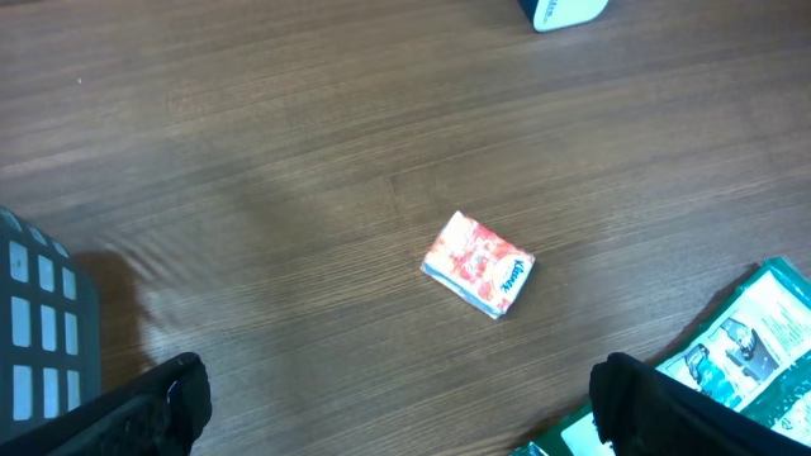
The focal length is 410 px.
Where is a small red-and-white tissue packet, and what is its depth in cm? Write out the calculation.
Location: (474, 261)
Endpoints: (437, 239), (519, 290)
Apparent size = sqrt((519 - 437)^2 + (290 - 239)^2) = 97 px
Real size: about 7.3 cm
Depth = focal length * real size / apparent size = 410 * 7.3 / 97 = 30.9 cm
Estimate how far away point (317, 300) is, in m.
0.323
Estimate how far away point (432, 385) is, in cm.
30.7
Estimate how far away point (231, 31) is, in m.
0.412
